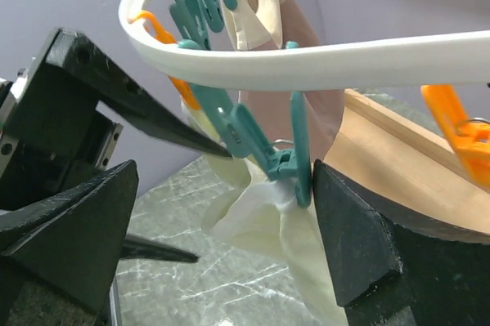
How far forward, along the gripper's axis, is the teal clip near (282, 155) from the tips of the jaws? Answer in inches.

The teal clip near (282, 155): 0.3 inches.

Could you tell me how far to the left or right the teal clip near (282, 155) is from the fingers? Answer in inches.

1.1 inches to the right.

